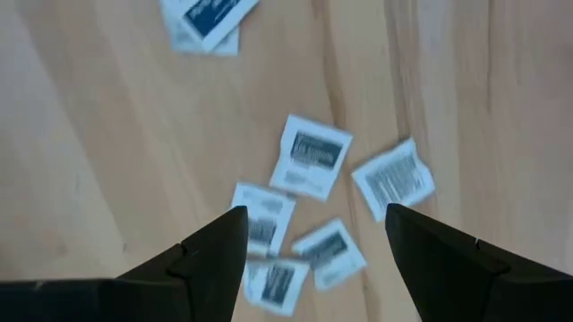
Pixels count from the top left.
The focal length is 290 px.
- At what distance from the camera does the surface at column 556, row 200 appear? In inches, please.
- about 9.5 in
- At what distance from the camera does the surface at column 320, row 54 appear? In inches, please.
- about 7.7 in
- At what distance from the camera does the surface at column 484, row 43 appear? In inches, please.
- about 7.8 in
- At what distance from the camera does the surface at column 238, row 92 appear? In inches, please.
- about 7.9 in
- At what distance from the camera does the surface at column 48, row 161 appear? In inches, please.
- about 8.2 in
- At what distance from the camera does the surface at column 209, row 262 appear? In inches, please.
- about 2.7 in
